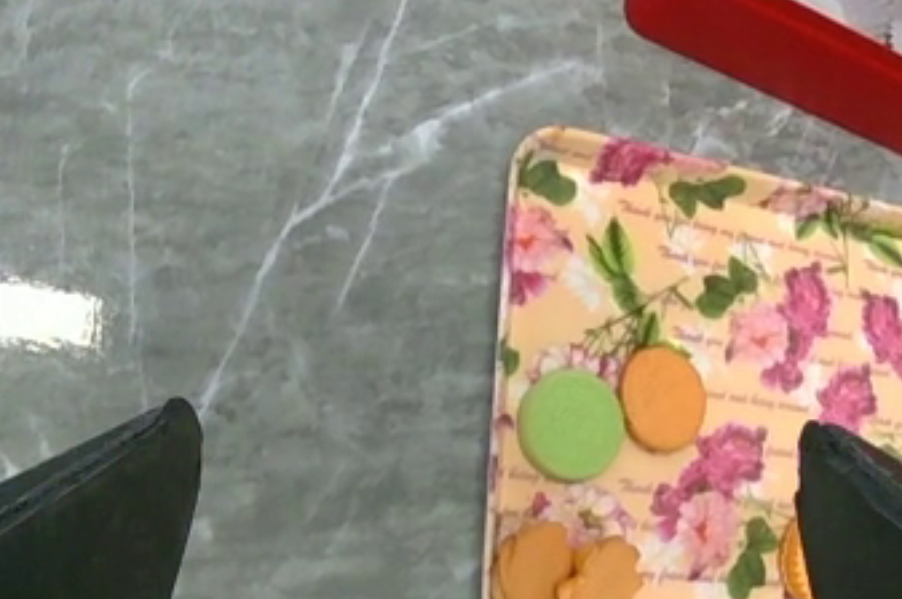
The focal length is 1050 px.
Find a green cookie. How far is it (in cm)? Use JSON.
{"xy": [568, 415], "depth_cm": 41.5}
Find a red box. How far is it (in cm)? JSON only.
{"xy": [691, 6], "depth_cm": 44.2}
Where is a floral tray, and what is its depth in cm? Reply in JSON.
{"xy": [823, 306], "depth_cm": 48.8}
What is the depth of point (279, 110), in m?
0.40
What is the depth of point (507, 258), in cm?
41.9
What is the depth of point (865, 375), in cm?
49.2
